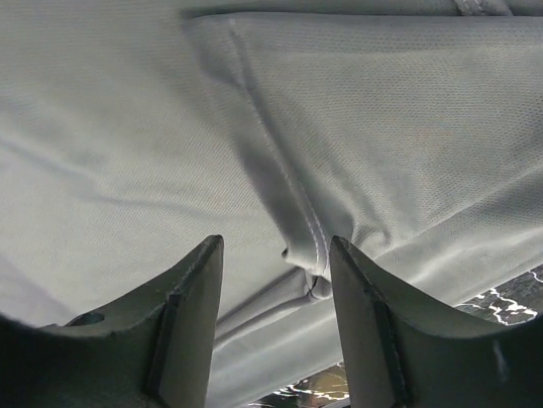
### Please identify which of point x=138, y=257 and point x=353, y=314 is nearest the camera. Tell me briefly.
Between point x=353, y=314 and point x=138, y=257, the nearer to the camera turns out to be point x=353, y=314.

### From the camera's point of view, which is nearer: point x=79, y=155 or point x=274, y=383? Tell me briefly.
In the depth comparison of point x=79, y=155 and point x=274, y=383, the closer one is point x=79, y=155.

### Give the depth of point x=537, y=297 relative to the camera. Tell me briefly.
Point x=537, y=297 has a depth from the camera of 25.6 centimetres.

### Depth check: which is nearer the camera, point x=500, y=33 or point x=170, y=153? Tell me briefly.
Depth-wise, of point x=500, y=33 and point x=170, y=153, the nearer is point x=500, y=33.

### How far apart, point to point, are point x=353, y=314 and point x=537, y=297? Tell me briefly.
A string stretched from point x=353, y=314 to point x=537, y=297 would measure 21.7 centimetres.

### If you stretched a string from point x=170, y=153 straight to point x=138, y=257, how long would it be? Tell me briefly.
A straight line from point x=170, y=153 to point x=138, y=257 would be 8.9 centimetres long.

